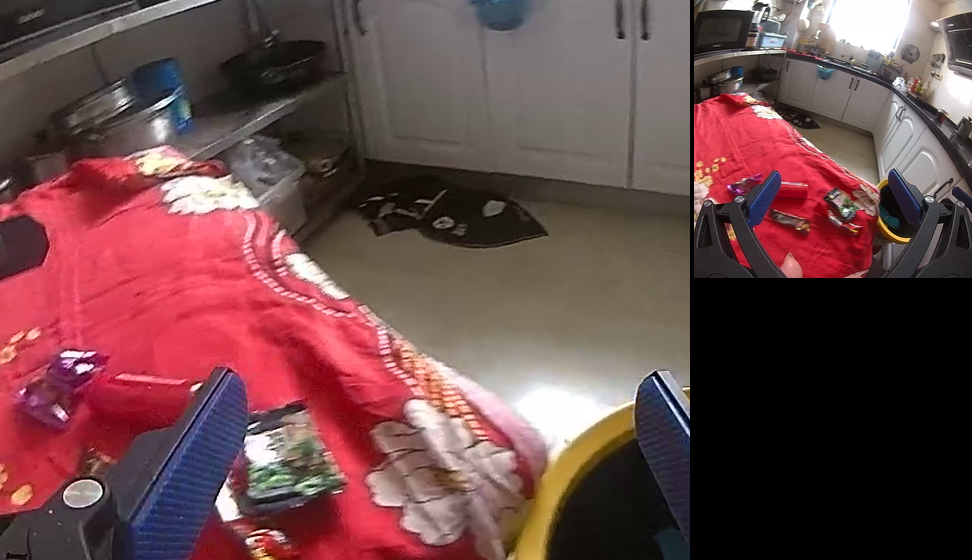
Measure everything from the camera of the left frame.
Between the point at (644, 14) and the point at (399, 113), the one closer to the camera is the point at (644, 14).
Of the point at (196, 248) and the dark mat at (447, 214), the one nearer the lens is the point at (196, 248).
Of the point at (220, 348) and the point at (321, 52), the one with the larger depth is the point at (321, 52).
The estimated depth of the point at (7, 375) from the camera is 0.43 m.
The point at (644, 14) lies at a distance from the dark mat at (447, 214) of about 0.79 m.
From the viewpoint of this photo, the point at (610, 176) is 1.41 m away.
